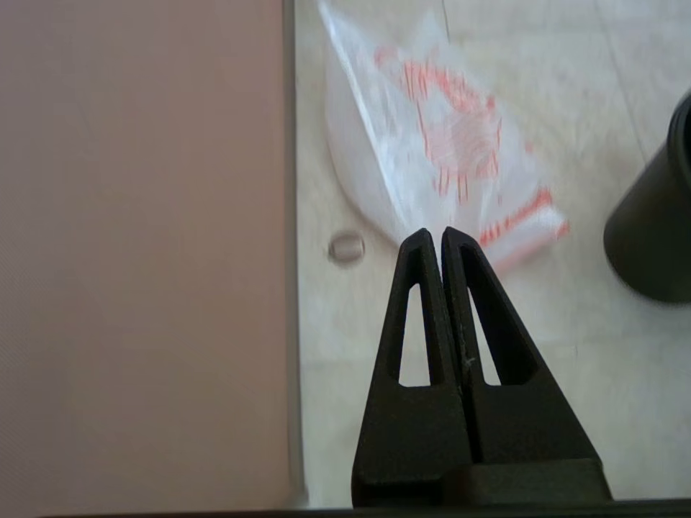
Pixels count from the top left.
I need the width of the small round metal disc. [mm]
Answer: 62
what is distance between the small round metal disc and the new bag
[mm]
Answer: 226
